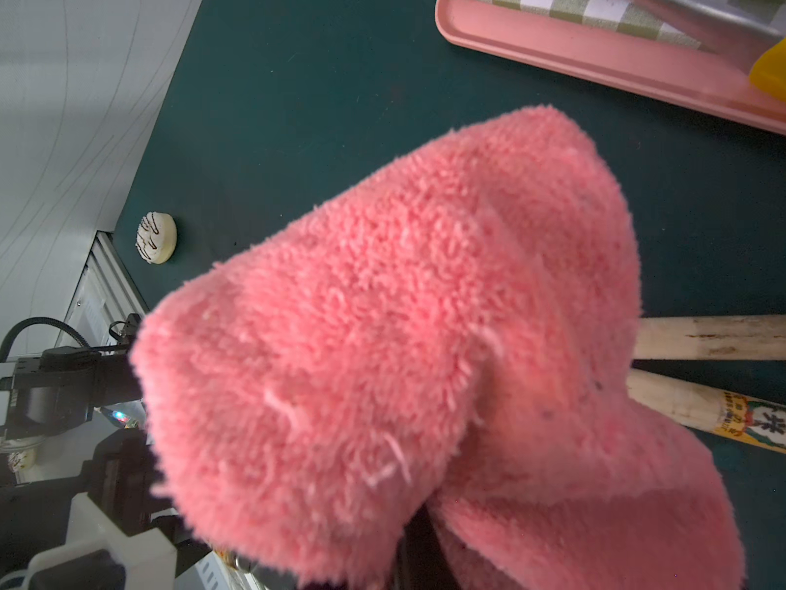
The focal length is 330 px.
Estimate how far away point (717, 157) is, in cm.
20.2
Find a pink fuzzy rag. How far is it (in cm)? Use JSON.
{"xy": [393, 363], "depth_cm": 5.3}
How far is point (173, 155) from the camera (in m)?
0.513
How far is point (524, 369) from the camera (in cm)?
5.4
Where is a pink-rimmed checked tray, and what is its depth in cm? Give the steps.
Pixel: (685, 76)
Edges: (629, 91), (643, 39)
Span in pixels = √((643 − 629)² + (91 − 39)²) = 54 px
Real span ≈ 3.6 cm
Distance from the camera = focal length × real span / span in pixels = 330 × 3.6 / 54 = 22.0 cm
